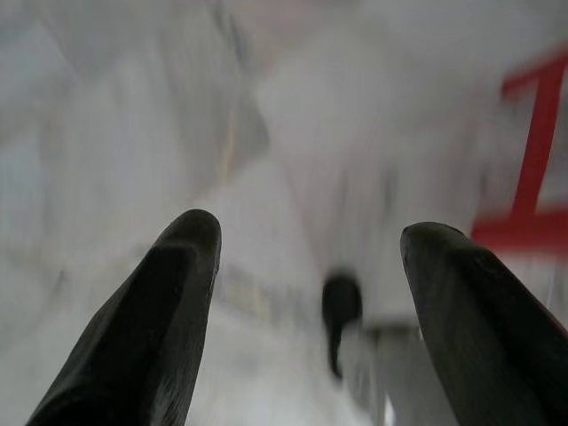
1. Checking: how far is point (78, 272) from my camera right now?
(a) 15.5 inches
(b) 27.1 inches
b
2. Please report the distance between the lens and point (400, 182).
(a) 25.6 inches
(b) 48.9 inches
a
3. Give the depth of point (213, 251) relative to the camera.
(a) 0.9 inches
(b) 3.7 inches
(c) 1.8 inches
(d) 7.5 inches
b
4. Find the depth of point (348, 213).
(a) 25.7 inches
(b) 54.8 inches
(c) 116.7 inches
(d) 248.7 inches
a
5. Measure how far point (202, 25) and point (423, 280) are from each other.
(a) 29.4 inches
(b) 291.2 inches
(c) 63.1 inches
(d) 135.6 inches
a
6. Give me the direct distance from point (78, 272) to point (400, 182).
(a) 119.3 inches
(b) 24.8 inches
(c) 54.4 inches
b
